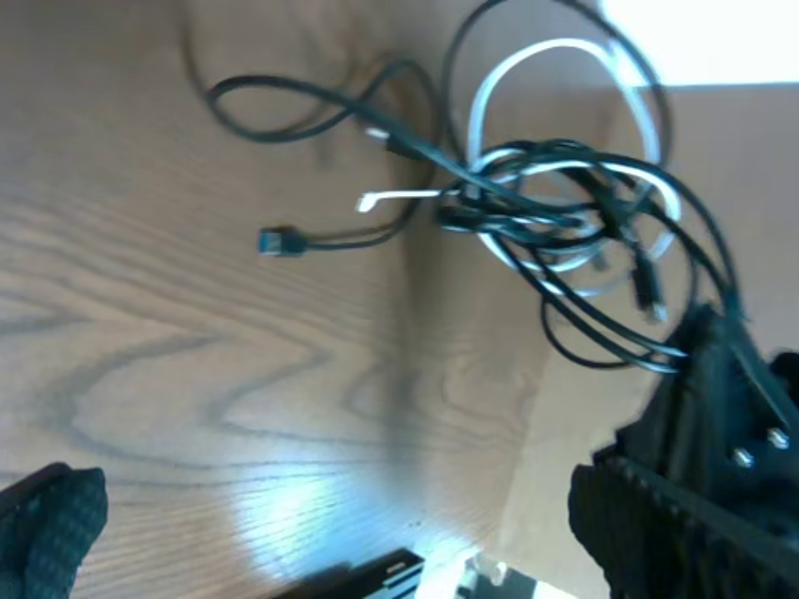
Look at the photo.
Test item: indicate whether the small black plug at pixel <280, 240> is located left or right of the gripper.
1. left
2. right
1
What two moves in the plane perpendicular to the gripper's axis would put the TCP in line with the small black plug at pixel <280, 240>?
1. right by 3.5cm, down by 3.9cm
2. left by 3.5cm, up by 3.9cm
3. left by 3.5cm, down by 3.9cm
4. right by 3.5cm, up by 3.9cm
3
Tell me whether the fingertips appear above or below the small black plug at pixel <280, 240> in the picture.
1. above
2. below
2
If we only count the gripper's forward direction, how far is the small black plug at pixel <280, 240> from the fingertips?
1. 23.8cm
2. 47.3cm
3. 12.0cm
1
